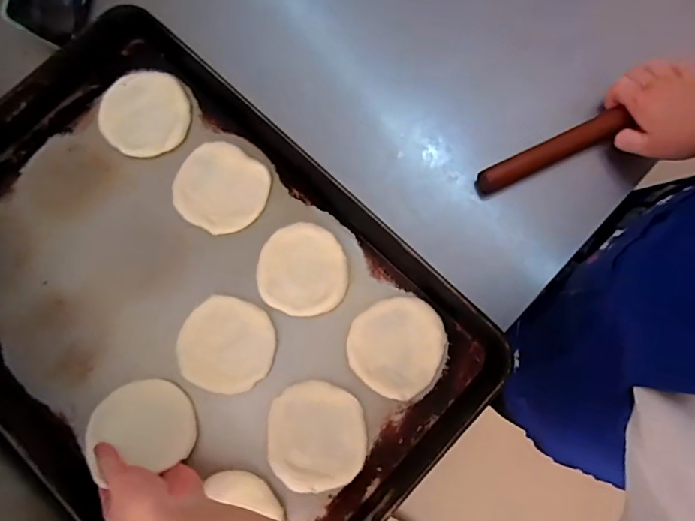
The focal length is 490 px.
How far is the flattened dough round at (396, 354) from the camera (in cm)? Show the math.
Opposite edges: (398, 296), (398, 400)
True size ≈ 11.1 cm
Apparent size = 400 - 296 = 104 px
Depth = focal length × true size / apparent size = 490 × 11.1 / 104 = 52.3 cm
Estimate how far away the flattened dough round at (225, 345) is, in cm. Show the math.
Opposite edges: (175, 346), (276, 346)
True size ≈ 10.7 cm
Apparent size = 276 - 175 = 101 px
Depth = focal length × true size / apparent size = 490 × 10.7 / 101 = 51.9 cm
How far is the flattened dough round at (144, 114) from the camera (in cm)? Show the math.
Opposite edges: (98, 114), (191, 114)
True size ≈ 11.0 cm
Apparent size = 191 - 98 = 93 px
Depth = focal length × true size / apparent size = 490 × 11.0 / 93 = 58.0 cm
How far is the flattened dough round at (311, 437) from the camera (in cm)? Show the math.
Opposite edges: (316, 380), (316, 494)
True size ≈ 11.6 cm
Apparent size = 494 - 380 = 114 px
Depth = focal length × true size / apparent size = 490 × 11.6 / 114 = 49.9 cm
